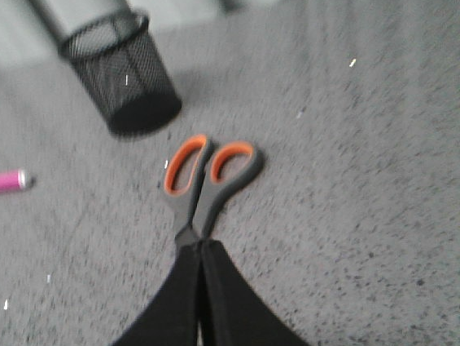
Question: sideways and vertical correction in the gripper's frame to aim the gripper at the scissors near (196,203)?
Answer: 0.3 cm left and 5.6 cm down.

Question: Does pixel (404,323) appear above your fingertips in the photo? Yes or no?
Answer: No.

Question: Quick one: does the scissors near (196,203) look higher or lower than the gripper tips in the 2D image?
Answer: Higher.

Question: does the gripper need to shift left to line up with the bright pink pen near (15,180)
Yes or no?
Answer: Yes.

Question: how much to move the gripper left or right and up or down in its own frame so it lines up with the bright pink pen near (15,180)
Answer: 17.5 cm left and 7.8 cm down.

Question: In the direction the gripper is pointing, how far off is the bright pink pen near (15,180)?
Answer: 25.7 cm.

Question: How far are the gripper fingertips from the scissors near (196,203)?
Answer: 16.9 cm.

